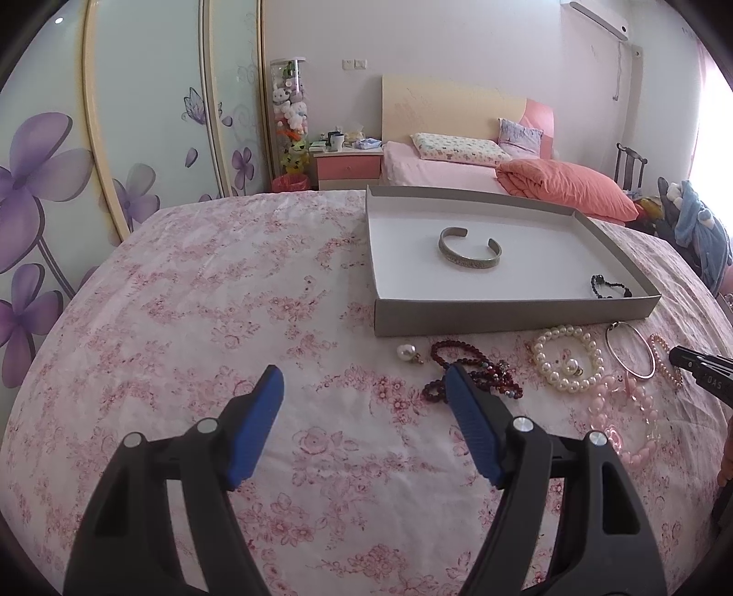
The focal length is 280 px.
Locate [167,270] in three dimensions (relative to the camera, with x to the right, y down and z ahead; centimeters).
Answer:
(-22.1, -3.2, 25.6)

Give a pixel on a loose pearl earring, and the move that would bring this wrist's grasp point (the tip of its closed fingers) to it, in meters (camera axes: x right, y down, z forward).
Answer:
(408,353), offset (0.027, 0.000, 0.046)

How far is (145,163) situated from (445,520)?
1.163 meters

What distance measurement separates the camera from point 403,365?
0.178 meters

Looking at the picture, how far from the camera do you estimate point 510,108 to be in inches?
64.50

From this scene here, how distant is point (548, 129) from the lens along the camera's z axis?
169.4 centimetres

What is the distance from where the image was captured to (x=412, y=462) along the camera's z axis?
130 mm

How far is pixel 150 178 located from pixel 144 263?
0.785 m

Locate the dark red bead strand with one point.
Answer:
(476, 375)

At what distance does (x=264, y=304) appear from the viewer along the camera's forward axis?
21.9 cm

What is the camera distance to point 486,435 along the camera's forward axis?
6.9 cm

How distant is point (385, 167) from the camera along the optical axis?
5.263 ft

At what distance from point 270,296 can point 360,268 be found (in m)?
0.084

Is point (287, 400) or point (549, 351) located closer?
point (287, 400)

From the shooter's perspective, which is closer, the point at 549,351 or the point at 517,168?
the point at 549,351

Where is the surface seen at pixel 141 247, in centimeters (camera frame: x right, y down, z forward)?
(-31.7, -7.4, 30.1)

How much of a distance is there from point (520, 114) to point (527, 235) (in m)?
2.209

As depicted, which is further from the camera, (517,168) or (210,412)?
(517,168)

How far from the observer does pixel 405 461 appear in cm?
13.1
